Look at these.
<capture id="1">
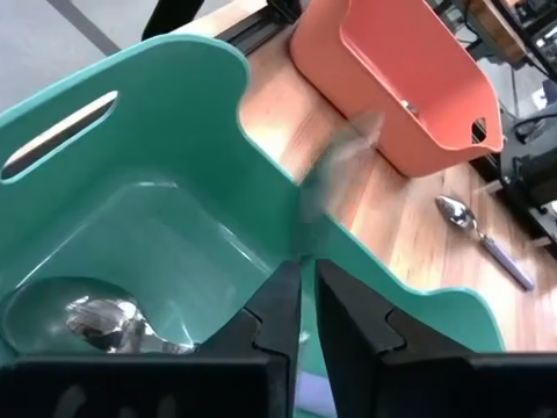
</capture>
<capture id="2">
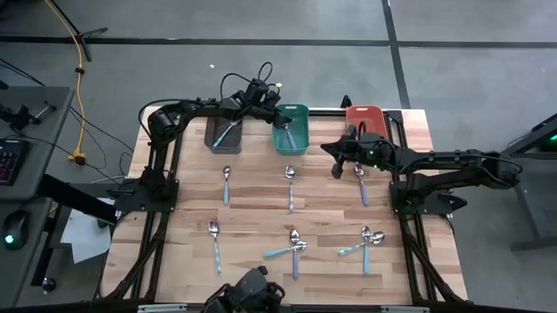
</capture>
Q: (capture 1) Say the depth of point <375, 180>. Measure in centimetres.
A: ~32.8cm.
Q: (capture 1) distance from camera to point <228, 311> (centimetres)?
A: ~18.7cm.
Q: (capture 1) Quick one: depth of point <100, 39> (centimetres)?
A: ~122.1cm.
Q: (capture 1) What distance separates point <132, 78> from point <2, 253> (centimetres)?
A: ~7.4cm.
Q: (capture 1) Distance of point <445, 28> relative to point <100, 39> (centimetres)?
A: ~119.3cm.
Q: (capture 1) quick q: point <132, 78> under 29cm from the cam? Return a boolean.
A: True
